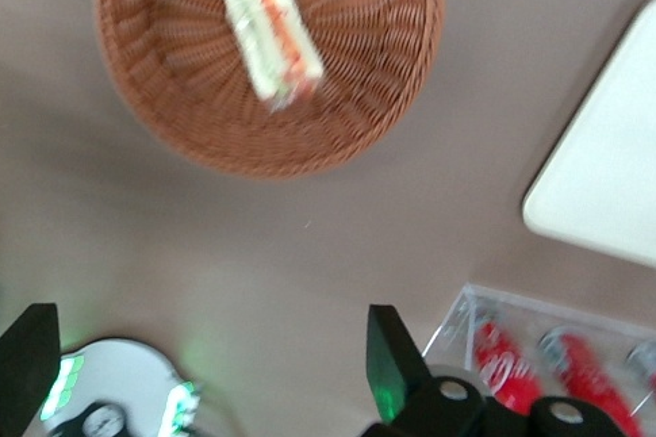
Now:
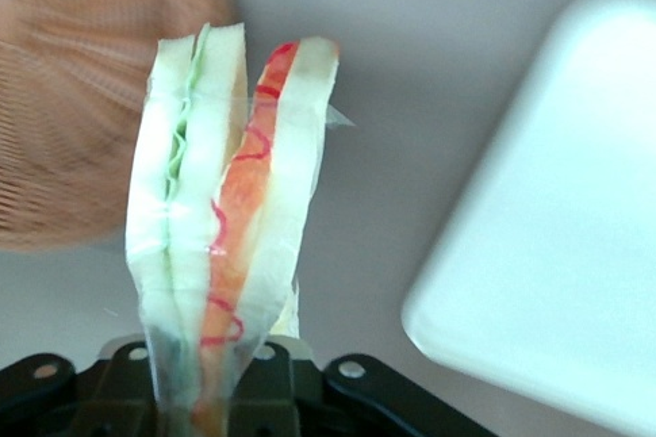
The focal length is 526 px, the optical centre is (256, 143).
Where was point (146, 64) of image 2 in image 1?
[360, 42]
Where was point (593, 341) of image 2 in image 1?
[641, 205]
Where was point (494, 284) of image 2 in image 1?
[579, 173]
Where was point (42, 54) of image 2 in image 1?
hidden
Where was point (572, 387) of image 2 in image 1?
[626, 238]
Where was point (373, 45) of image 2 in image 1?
[511, 21]
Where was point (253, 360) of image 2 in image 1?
on the gripper
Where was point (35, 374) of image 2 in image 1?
on the gripper
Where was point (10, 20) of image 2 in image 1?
hidden
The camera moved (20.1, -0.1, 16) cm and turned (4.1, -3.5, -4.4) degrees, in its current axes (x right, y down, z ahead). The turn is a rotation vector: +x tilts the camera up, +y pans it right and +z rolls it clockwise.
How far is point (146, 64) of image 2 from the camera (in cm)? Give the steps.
In image 1: (360, 42)
Lens distortion: small
Without the rotation = (360, 42) rotated by (-4.1, 3.5, 4.4) degrees = (399, 89)
Parallax in x = 399 − 146 = 253 px
Pixels from centre = 399 − 256 = 143 px
Depth = (focal length × move right − pixels from centre × move ahead) / parallax = (526 × 20.1 − 143 × 16) / 253 = (10572.6 − 2288) / 253 = 8284.6 / 253 = 32.7 cm
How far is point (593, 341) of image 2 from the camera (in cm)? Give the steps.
In image 1: (641, 205)
Lens distortion: small
Without the rotation = (641, 205) rotated by (-4.1, 3.5, 4.4) degrees = (691, 280)
Parallax in x = 691 − 593 = 98 px
Pixels from centre = 691 − 256 = 435 px
Depth = (focal length × move right − pixels from centre × move ahead) / parallax = (526 × 20.1 − 435 × 16) / 98 = (10572.6 − 6960) / 98 = 3612.6 / 98 = 36.9 cm
